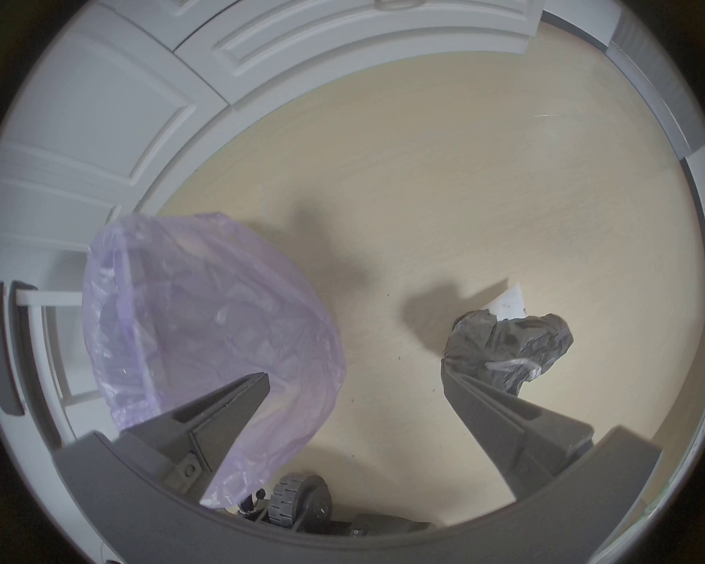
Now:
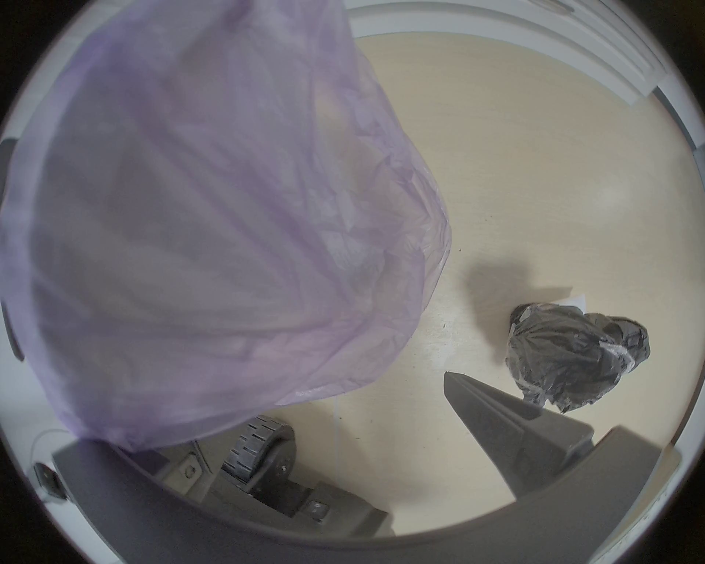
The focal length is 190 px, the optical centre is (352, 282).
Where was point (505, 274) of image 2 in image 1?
[434, 298]
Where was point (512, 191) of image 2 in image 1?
[417, 223]
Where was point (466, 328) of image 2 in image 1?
[418, 353]
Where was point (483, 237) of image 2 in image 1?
[404, 276]
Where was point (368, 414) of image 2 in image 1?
[372, 445]
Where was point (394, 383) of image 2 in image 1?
[380, 415]
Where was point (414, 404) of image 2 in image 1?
[405, 426]
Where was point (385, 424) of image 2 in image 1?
[390, 449]
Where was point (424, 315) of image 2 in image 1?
[379, 355]
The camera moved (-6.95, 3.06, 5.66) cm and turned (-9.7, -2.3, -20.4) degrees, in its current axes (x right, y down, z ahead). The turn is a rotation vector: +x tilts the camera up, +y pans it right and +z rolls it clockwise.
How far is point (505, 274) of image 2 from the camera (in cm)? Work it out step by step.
In image 1: (434, 298)
Lens distortion: too large to triangulate
Depth: about 19.4 cm
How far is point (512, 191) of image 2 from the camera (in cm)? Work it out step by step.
In image 1: (417, 223)
Lens distortion: too large to triangulate
Depth: about 18.3 cm
